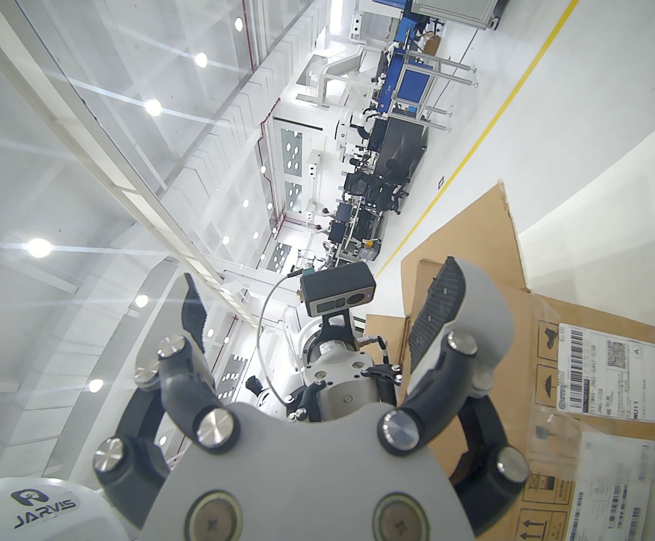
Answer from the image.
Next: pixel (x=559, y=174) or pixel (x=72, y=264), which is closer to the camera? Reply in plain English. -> Pixel (x=559, y=174).
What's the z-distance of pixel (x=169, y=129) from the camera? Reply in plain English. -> I'd say 3.87 m.
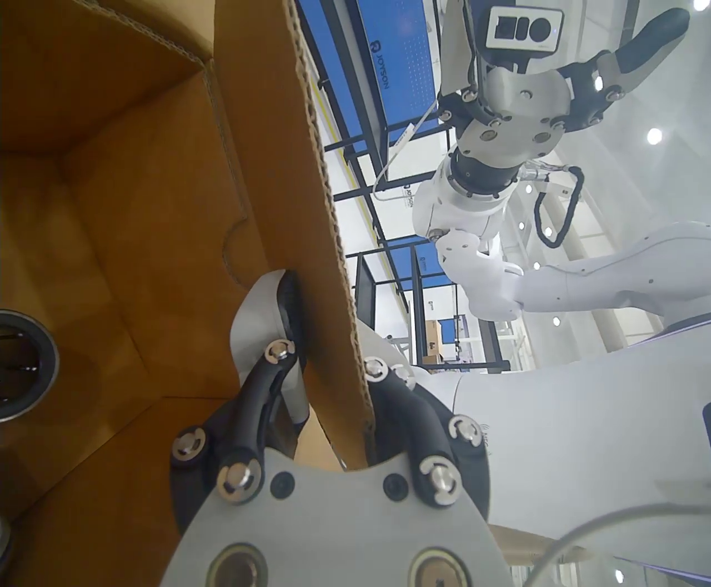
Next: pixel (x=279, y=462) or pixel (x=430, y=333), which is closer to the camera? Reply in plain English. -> Pixel (x=279, y=462).
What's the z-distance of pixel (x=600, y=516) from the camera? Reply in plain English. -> I'd say 0.25 m.
